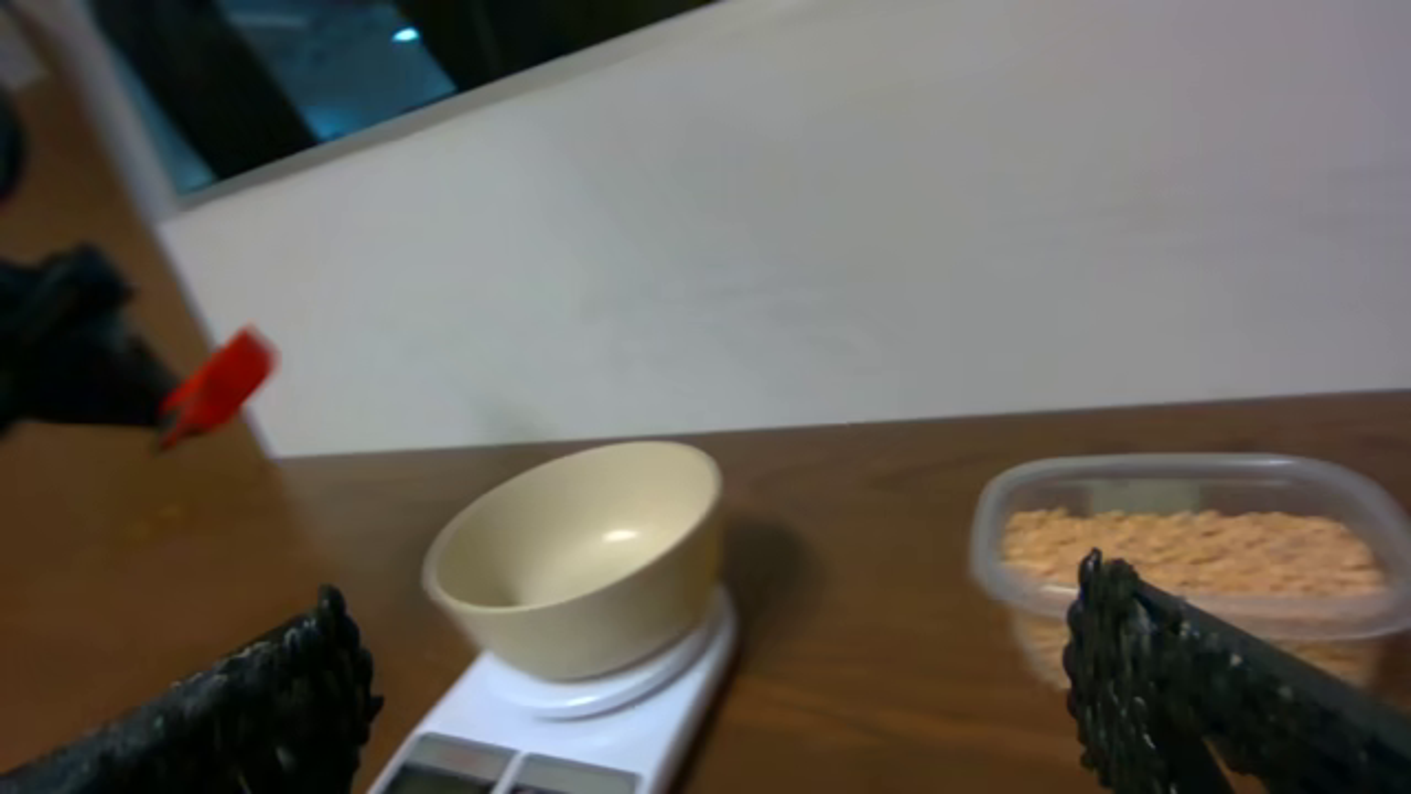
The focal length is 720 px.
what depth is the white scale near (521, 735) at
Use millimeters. Somewhere near 367 mm.
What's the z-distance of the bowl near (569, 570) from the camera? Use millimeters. 460 mm or so.
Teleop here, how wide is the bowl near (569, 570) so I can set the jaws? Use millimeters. Probably around 137 mm.
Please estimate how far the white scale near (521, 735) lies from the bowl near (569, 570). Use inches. 4.4 in
